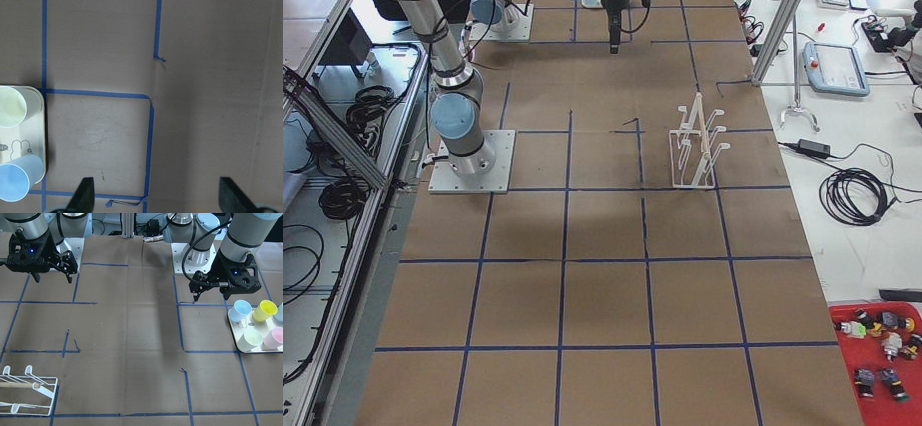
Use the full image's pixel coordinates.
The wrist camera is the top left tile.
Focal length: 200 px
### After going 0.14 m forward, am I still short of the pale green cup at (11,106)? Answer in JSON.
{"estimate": true}

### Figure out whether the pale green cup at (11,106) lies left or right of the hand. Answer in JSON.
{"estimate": "left"}

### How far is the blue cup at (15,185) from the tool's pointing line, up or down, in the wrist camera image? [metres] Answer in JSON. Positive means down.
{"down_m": 0.134}

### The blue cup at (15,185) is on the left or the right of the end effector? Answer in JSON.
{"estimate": "left"}

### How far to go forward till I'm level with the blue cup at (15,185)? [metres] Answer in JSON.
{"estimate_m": 0.258}

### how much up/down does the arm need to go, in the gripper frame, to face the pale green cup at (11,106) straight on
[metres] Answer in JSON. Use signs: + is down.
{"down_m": -0.027}

